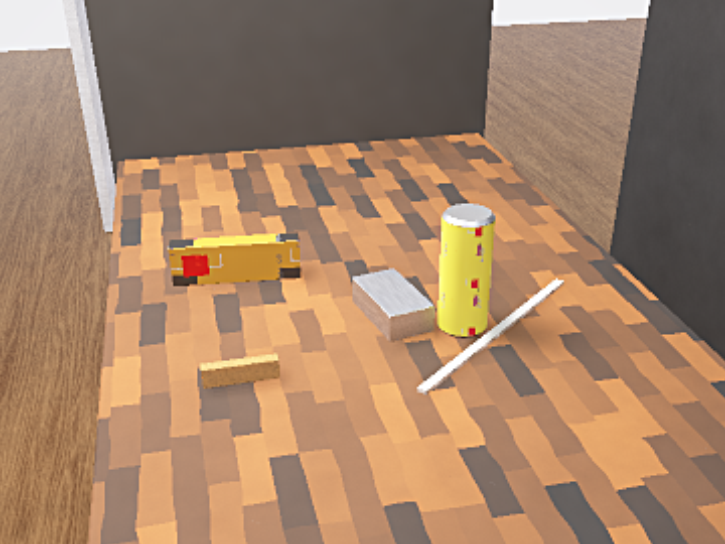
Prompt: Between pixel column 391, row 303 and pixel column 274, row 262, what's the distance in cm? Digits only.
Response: 18

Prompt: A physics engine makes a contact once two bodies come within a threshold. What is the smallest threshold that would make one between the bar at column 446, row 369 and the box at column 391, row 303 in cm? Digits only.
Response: 5

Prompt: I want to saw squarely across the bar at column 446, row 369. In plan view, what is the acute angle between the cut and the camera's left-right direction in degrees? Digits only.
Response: 39

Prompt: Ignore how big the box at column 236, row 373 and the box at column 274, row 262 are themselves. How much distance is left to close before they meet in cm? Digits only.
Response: 20

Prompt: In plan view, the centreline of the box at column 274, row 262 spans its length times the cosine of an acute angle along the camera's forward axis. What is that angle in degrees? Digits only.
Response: 83

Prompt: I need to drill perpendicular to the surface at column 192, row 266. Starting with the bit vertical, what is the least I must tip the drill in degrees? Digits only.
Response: 90

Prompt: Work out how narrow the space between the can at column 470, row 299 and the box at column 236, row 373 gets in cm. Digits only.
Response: 18

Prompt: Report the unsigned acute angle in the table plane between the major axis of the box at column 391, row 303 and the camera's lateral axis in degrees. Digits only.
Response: 66

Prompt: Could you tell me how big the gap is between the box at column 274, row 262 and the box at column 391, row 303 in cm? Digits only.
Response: 9

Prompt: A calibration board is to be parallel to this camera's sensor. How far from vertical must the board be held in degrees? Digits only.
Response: 27

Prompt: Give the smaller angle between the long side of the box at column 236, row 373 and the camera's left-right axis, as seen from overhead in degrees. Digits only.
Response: 14

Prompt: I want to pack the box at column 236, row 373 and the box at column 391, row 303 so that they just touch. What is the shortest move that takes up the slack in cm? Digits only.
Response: 12

